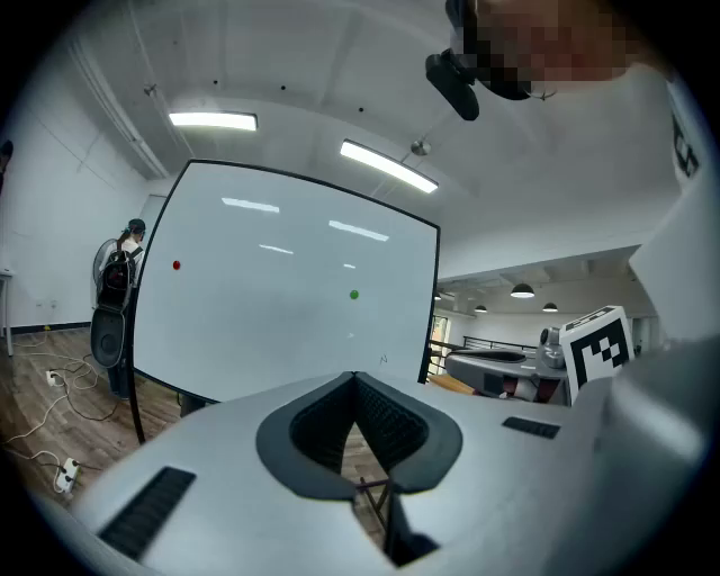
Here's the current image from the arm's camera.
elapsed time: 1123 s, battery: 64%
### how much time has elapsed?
1123 s

### Could you estimate how far the upright whiteboard near (x=259, y=339) is from the camera, in m? No need to be exact. Reply in plain English.
The depth is 0.5 m.

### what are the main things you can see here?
a whiteboard, gripper, people, a backpack, ceiling lights, power strips and cords

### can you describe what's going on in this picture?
a gripper is pointed toward a big whiteboard on a stand in a white-walled room with a wood-look floor. someone with a backpack stands off to the left, and another person's head pokes in at the top right with the face blurred out. there are cords on the floor and bright lights on the ceiling.

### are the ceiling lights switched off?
no, they're lit up.

